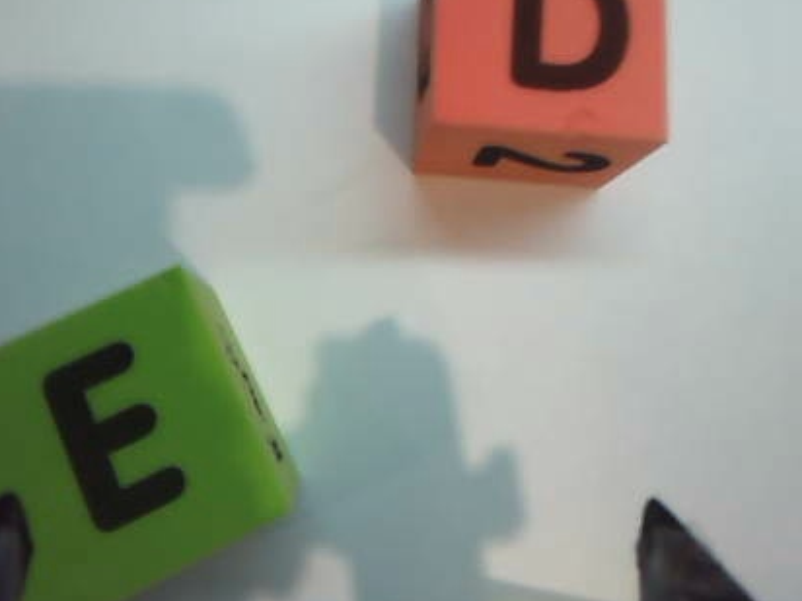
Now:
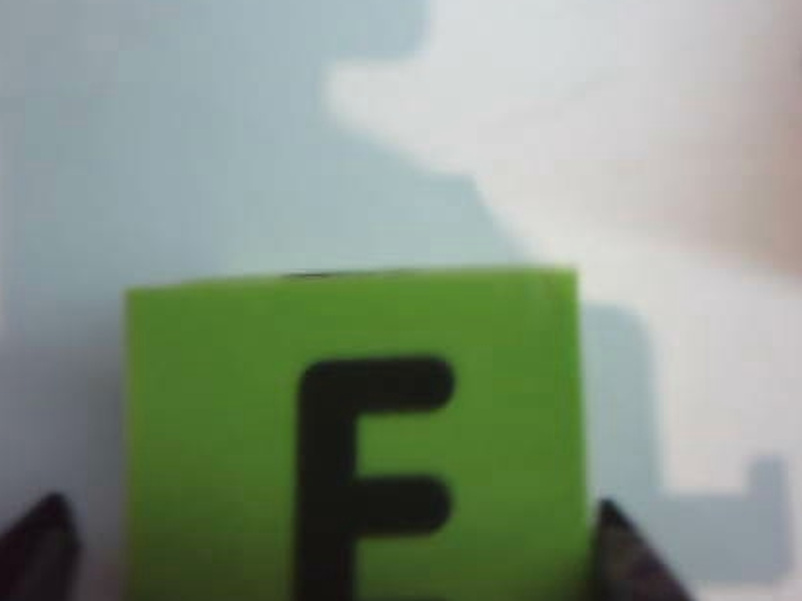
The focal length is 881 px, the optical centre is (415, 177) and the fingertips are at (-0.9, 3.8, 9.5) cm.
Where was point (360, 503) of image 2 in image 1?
[102, 435]
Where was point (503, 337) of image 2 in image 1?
[154, 319]
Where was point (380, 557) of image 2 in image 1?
[126, 458]
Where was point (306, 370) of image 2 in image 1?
[44, 379]
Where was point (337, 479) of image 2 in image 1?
[84, 428]
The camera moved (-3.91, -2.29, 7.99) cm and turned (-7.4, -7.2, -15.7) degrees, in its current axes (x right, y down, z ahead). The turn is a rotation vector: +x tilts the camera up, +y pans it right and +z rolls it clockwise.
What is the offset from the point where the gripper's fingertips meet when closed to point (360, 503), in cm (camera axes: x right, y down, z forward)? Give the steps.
In image 1: (102, 435)
Lens distortion: small
Corrected for the turn = (102, 435) rotated by (7.4, 7.2, 15.7) degrees = (187, 236)
Shift in y = 236 - 503 = -267 px
Pixels from centre = 236 - 177 = 59 px
Depth = (focal length * move down - pixels from centre * move ahead) / shift = (881 * (-2.29) - 59 * 7.99) / (-267) = (-2017.49 - 471.41) / (-267) = -2488.9 / (-267) = 9.3 cm
Right of the camera = (x - centre x) * depth / focal length = (360 - 415) * 9.3 / 881 = -0.6 cm
Down from the camera = (y - centre y) * depth / focal length = (503 - 177) * 9.3 / 881 = 3.4 cm
Offset = (right, down, depth) - fingertips = (-0.6, 3.4, 9.3) - (-0.9, 3.8, 9.5) = (0.3, -0.4, -0.2) cm
Would the fingertips close on that exact spot? yes
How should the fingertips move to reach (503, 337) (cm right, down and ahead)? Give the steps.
In image 1: (154, 319)
Lens distortion: small
Corrected for the turn = (154, 319) rotated by (7.4, 7.2, 15.7) degrees = (259, 145)
Shift in x = 259 - 503 = -244 px
Pixels from centre = 259 - 415 = -156 px
Depth = (focal length * move right - pixels from centre * move ahead) / shift = (881 * (-3.91) - (-156) * 7.99) / (-244) = (-3444.71 - (-1246.44)) / (-244) = -2198.27 / (-244) = 9.0 cm
Right of the camera = (x - centre x) * depth / focal length = (503 - 415) * 9.0 / 881 = 0.9 cm
Down from the camera = (y - centre y) * depth / focal length = (337 - 177) * 9.0 / 881 = 1.6 cm
Offset = (right, down, depth) - fingertips = (0.9, 1.6, 9.0) - (-0.9, 3.8, 9.5) = (1.8, -2.2, -0.5) cm
Would the fingertips close on that exact spot? no
